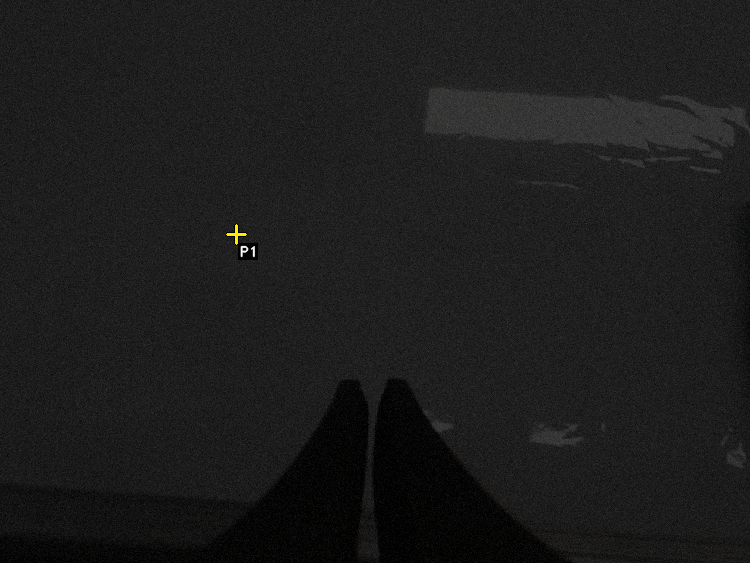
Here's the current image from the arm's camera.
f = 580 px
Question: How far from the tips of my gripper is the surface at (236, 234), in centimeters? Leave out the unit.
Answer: 15.3

